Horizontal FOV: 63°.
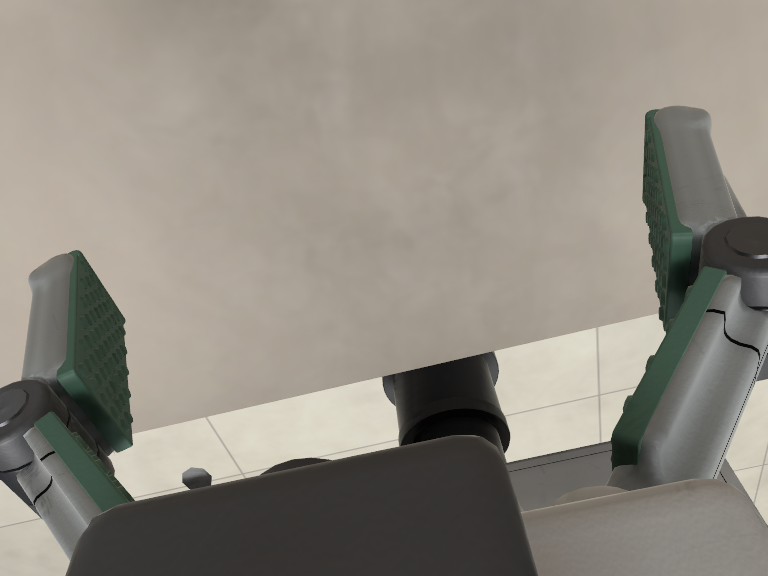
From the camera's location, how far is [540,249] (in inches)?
13.97

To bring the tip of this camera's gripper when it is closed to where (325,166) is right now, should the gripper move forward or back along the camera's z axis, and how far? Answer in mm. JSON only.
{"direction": "forward", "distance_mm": 155}

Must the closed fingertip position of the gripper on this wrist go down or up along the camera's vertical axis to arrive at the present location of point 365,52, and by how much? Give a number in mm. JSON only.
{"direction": "up", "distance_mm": 89}

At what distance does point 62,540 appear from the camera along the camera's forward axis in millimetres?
96

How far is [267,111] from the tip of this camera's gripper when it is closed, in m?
0.16

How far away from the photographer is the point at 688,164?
0.12 meters

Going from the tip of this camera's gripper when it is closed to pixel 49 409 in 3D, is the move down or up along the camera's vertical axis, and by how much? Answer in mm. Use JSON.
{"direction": "down", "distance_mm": 38}

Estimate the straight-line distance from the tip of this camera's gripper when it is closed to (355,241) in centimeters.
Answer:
18.4

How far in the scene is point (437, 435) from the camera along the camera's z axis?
2.094 feet

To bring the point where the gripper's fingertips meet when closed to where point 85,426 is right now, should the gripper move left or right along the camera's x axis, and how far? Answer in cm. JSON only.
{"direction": "left", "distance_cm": 5.5}

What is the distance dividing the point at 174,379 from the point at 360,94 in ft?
0.71

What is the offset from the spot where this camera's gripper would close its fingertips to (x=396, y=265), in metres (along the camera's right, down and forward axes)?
(0.012, 0.004, 0.196)

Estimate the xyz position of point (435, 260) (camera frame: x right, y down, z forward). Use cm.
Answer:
(2.9, -1.6, 35.3)

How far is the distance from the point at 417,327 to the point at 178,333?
0.14m

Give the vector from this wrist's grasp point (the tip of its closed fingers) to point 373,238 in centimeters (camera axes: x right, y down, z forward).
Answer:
(-0.1, -1.1, 18.3)

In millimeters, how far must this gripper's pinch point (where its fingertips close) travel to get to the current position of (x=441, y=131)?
164

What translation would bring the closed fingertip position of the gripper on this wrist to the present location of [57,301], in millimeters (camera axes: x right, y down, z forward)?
(-66, 20, -21)

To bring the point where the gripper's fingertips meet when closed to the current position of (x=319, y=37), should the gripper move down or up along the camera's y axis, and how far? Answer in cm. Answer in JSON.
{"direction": "up", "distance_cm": 9.4}

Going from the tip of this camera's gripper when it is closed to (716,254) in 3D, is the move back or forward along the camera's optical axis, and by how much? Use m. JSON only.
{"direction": "back", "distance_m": 0.057}

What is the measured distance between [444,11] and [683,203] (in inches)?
7.58
